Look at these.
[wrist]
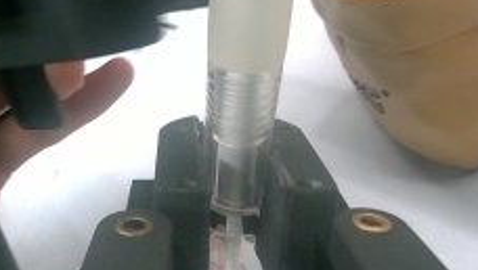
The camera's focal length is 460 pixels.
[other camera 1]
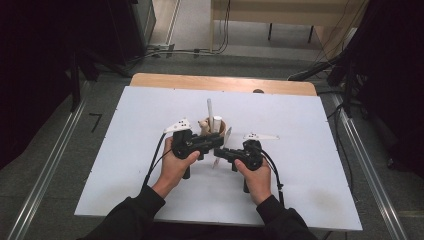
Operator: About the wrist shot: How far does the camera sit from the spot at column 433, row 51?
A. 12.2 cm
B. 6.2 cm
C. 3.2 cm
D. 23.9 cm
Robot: A
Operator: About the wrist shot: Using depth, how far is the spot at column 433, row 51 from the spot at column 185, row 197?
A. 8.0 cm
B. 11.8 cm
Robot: A
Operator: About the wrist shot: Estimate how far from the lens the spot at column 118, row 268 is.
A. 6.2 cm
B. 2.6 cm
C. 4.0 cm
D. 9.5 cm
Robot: A
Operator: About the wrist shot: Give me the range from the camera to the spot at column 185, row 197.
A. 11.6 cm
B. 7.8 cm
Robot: B
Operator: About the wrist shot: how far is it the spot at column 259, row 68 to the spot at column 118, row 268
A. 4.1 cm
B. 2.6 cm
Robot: A
